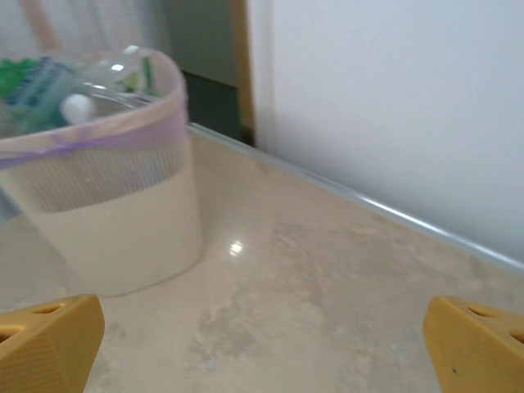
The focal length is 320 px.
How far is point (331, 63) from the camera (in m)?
0.63
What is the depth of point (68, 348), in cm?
8.0
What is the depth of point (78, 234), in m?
0.41
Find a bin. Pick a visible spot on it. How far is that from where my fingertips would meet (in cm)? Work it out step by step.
Where the fingertips would meet: pixel (262, 310), depth ≈ 9.4 cm
Bin: pixel (104, 186), depth ≈ 37.1 cm
Forward = object depth - fingertip depth = 37.1 - 9.4 = 27.7 cm
Right of the fingertips ≈ -18.1 cm
Down from the fingertips ≈ -4.3 cm
Straight-line distance = √(forward² + right² + down²) = √(27.7² + (-18.1)² + (-4.3)²) = 33.4 cm
